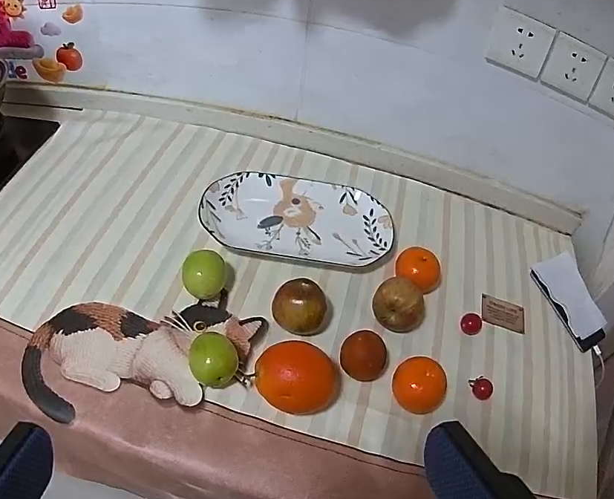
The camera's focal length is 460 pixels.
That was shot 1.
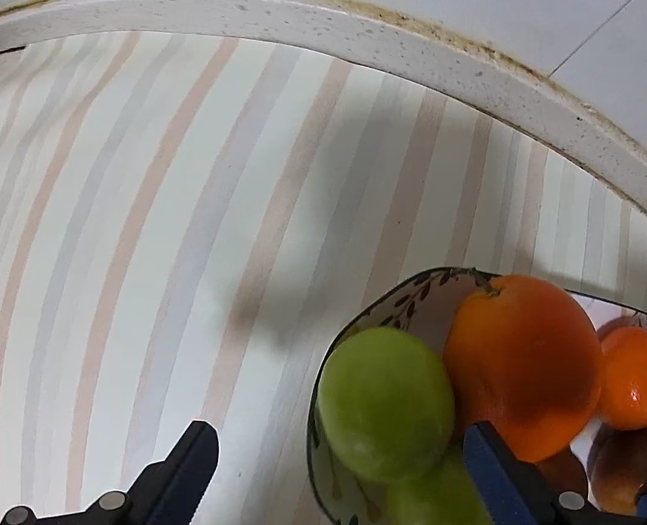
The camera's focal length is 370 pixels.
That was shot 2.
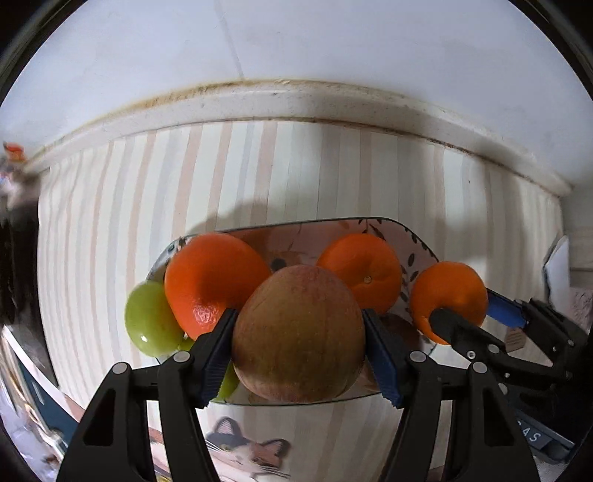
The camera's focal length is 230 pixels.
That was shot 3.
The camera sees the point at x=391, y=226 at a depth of 17 cm.
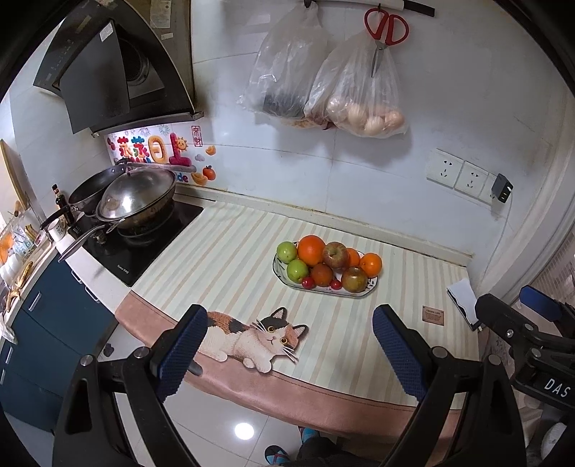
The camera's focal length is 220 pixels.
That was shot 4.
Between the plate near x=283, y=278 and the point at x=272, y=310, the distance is 9 cm.
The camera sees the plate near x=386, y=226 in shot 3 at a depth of 17 cm.
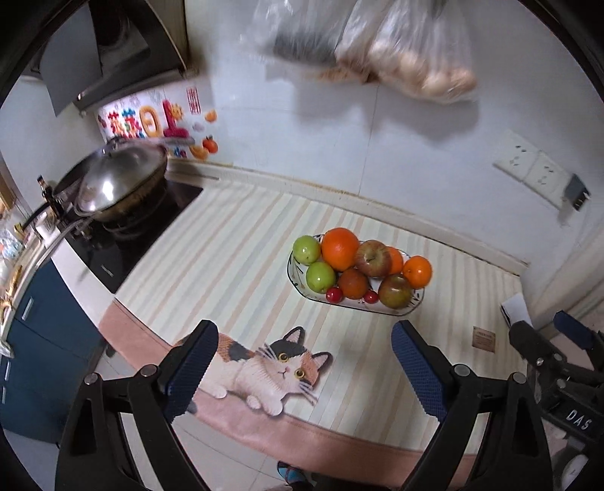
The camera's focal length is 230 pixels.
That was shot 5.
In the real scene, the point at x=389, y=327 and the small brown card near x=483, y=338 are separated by 24 cm, point to point.
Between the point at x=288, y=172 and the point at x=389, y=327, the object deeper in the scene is the point at x=288, y=172.
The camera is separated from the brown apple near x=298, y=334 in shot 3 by 9 cm.
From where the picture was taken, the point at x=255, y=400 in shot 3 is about 17 cm away.
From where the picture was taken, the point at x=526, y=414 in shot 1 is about 52 cm away.
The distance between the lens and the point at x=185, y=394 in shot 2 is 18 cm.
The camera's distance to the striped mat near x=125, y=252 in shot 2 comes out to 19 cm.
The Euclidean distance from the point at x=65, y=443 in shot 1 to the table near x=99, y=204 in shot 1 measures 36 cm.
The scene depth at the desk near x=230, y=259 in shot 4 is 62 cm.
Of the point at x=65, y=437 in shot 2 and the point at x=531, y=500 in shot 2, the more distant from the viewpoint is the point at x=65, y=437 in shot 2.
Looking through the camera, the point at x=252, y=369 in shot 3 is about 8 cm away.
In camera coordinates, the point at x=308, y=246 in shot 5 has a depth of 43 cm.
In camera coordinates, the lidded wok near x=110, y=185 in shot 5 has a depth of 40 cm.
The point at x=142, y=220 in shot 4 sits 57 cm from the camera.
